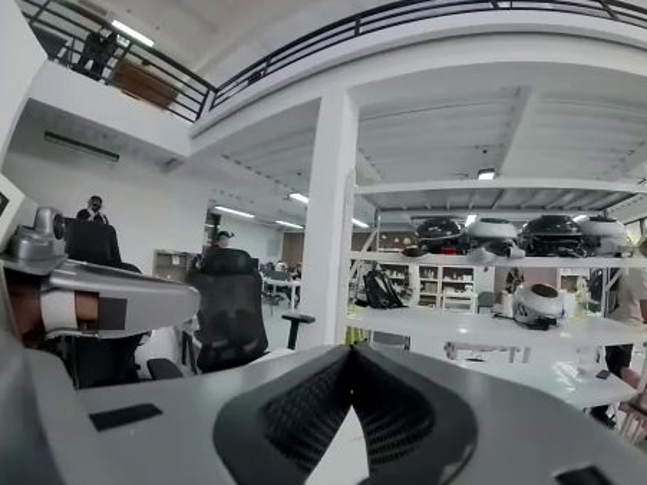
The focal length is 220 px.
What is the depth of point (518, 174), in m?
2.696
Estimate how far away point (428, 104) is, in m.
1.764
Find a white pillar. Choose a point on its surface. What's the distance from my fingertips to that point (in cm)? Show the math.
Where the fingertips would meet: at (339, 339), depth ≈ 10.7 cm
White pillar: at (329, 227), depth ≈ 132.1 cm
Ahead = object depth − fingertip depth = 132.1 − 10.7 = 121.4 cm
Right of the fingertips ≈ -14.1 cm
Down from the fingertips ≈ -11.6 cm
Distance = √(ahead² + right² + down²) = √(121.4² + (-14.1)² + (-11.6)²) = 122.8 cm
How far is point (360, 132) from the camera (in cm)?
233.8
